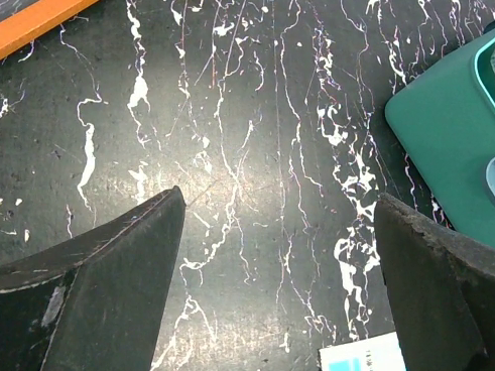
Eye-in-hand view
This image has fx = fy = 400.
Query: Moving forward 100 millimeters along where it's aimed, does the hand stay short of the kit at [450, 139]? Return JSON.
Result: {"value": true}
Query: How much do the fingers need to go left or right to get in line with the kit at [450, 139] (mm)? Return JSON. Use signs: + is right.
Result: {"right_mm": 161}
